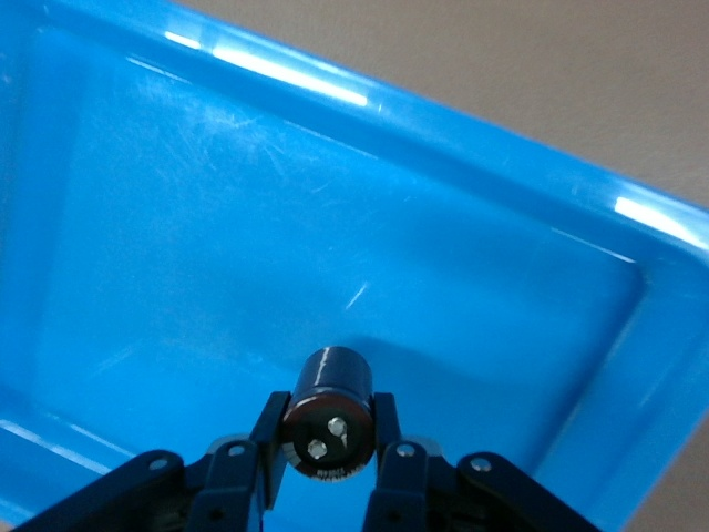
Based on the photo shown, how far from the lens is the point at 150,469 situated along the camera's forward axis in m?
0.11

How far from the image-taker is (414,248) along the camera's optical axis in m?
0.19

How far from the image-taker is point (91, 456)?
0.24 m

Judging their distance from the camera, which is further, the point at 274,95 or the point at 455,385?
the point at 455,385

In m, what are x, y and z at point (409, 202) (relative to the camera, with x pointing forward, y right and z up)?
(0.184, 0.022, 0.029)

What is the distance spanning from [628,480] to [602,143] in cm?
13.6

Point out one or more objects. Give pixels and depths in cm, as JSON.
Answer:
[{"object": "blue tray", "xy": [221, 221], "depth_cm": 19.8}, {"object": "capacitor", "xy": [328, 401], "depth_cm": 13.5}]

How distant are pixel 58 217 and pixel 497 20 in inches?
8.59

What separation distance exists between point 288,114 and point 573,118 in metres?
0.11

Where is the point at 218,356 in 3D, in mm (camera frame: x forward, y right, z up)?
(216, -70, -43)

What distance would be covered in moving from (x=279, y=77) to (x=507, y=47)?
0.289 ft

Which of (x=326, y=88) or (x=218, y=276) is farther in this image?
(x=218, y=276)

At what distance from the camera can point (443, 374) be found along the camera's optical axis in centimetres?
20.1

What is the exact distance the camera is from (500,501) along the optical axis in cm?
9.6

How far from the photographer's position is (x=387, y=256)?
0.19 m

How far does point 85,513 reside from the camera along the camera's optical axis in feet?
0.30

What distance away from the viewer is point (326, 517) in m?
0.23
